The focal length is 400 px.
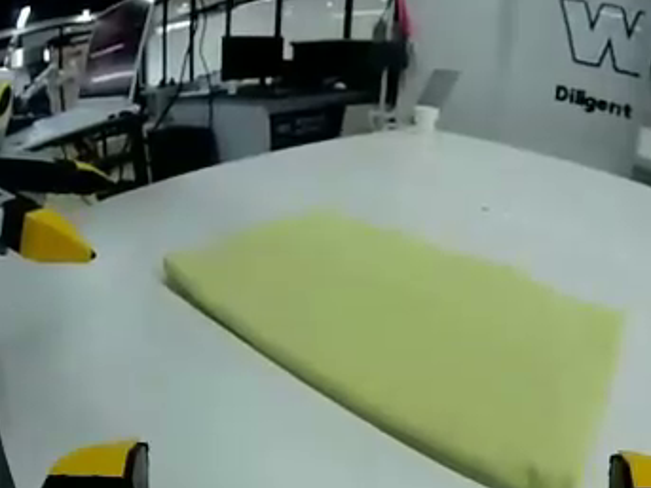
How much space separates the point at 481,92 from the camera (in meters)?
2.382

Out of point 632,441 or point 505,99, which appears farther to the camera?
point 505,99

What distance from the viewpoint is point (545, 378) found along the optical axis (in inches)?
8.81

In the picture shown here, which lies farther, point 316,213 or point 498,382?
point 316,213

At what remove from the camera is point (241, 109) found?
232.4cm

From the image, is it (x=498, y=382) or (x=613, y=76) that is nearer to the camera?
(x=498, y=382)

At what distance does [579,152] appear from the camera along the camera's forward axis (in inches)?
86.54

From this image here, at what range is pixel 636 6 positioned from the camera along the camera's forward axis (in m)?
1.609

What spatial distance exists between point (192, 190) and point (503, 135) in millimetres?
2473

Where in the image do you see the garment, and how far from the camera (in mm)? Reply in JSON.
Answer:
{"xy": [416, 348], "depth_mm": 263}

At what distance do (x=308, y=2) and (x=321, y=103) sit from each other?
2.281 metres

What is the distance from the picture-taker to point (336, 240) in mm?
420

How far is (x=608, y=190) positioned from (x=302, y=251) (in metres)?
0.680

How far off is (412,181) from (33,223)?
1.850 ft

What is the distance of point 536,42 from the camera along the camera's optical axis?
2.165 meters

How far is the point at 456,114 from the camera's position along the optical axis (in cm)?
252.7

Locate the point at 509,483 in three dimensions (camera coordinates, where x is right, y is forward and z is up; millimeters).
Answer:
(90, 161, -121)

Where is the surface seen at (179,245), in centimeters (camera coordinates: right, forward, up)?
(-16.4, 43.1, 0.0)
